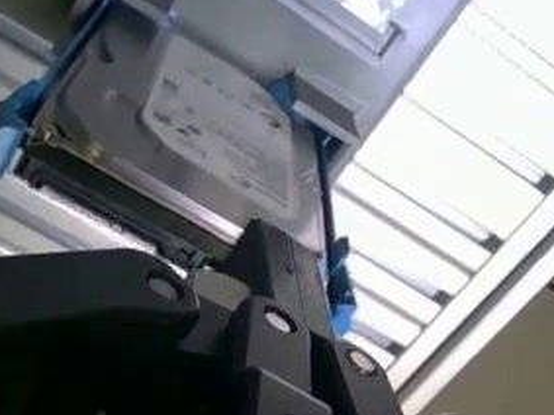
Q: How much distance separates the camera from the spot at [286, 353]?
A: 11.0cm
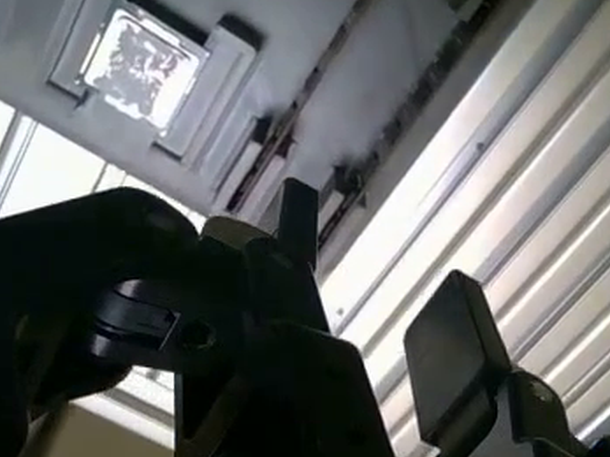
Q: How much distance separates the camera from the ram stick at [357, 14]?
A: 25.5cm
